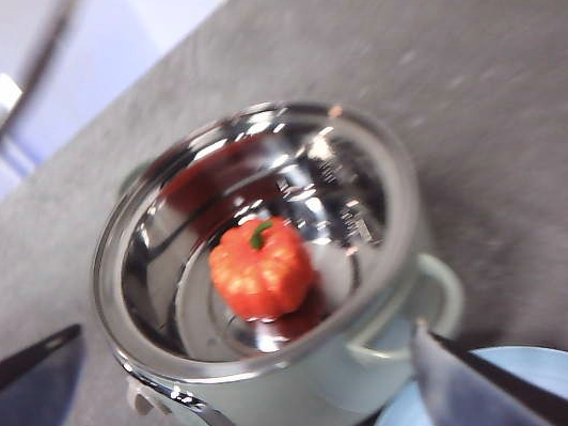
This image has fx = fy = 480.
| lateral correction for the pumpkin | Right 1.0 cm. |
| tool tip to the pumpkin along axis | 20.2 cm. |
